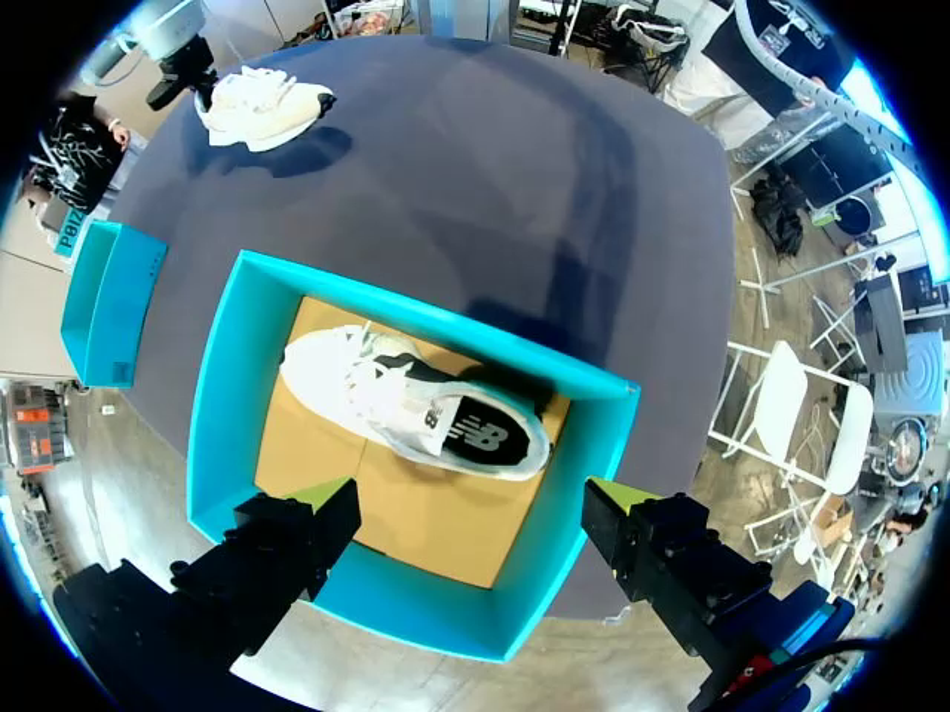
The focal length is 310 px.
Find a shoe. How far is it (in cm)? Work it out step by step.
Pixel: (364, 378)
Edges: (393, 449), (434, 368)
Span in the image = sqrt((434 - 393)^2 + (449 - 368)^2) = 91 px
Actual span ≈ 8.0 cm
Depth = focal length * actual span / span in the image = 310 * 8.0 / 91 = 27.3 cm
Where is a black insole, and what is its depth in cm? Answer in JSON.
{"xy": [486, 436], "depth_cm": 30.4}
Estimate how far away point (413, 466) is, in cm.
34.7
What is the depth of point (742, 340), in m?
1.158
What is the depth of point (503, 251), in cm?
36.9
